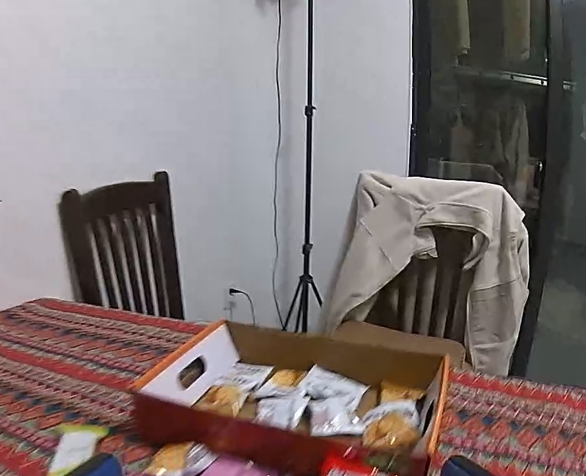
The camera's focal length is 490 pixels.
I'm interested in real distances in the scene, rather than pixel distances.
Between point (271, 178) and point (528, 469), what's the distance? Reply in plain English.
A string stretched from point (271, 178) to point (528, 469) would measure 1.6 m.
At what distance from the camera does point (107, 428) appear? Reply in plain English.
Looking through the camera, point (107, 428) is about 0.5 m away.
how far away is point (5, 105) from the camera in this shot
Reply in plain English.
The range from the camera to point (5, 105) is 0.9 m.
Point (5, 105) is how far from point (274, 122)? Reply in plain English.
The real-world distance between point (274, 122) and point (5, 105) is approximately 1.2 m.
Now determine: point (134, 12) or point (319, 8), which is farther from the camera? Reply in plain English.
Of the pair point (134, 12) and point (319, 8), the one farther out is point (319, 8).
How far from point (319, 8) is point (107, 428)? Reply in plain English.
The 3D distance between point (107, 428) and point (319, 8) comes to 1.8 m.
